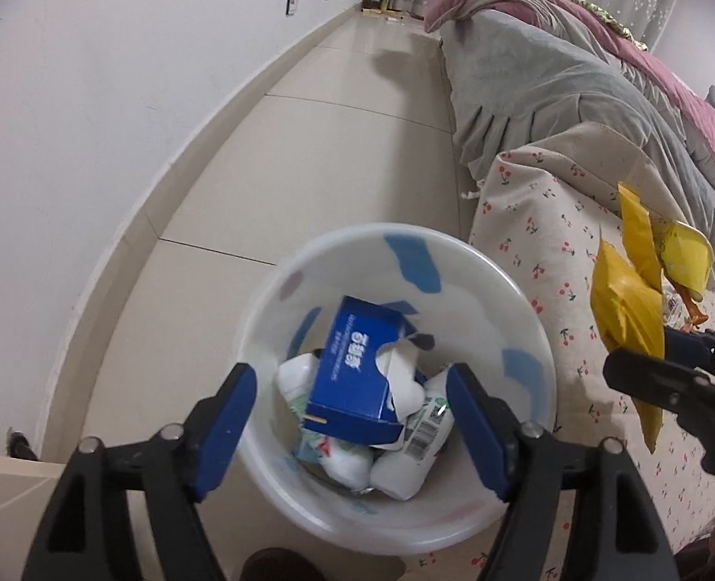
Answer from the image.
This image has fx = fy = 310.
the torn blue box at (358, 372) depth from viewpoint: 19.8 cm
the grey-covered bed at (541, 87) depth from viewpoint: 29.3 cm
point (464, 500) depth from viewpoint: 14.1 cm
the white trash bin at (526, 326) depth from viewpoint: 17.7 cm
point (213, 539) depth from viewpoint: 29.9 cm
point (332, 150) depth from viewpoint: 68.7 cm
